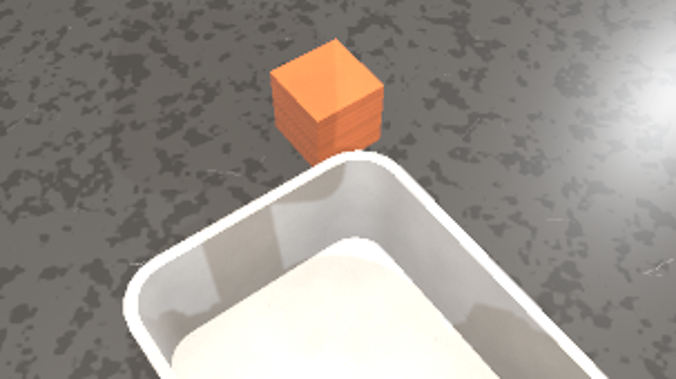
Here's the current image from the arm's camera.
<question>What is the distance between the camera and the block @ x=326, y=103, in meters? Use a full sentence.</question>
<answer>From the viewpoint of this photo, the block @ x=326, y=103 is 0.312 m away.</answer>
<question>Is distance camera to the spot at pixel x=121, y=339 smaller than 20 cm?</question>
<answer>no</answer>
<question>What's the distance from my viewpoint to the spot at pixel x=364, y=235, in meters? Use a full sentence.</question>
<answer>The z-distance from the camera to the spot at pixel x=364, y=235 is 0.309 m.</answer>
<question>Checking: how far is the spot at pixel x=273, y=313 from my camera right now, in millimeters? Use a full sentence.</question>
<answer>Seen from the camera, the spot at pixel x=273, y=313 lies at a depth of 288 mm.</answer>
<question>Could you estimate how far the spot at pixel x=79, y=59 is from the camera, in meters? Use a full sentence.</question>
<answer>The spot at pixel x=79, y=59 has a depth from the camera of 0.382 m.</answer>
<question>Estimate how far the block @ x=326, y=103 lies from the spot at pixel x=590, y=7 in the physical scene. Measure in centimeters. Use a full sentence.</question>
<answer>A string stretched from the spot at pixel x=590, y=7 to the block @ x=326, y=103 would measure 19.4 cm.</answer>
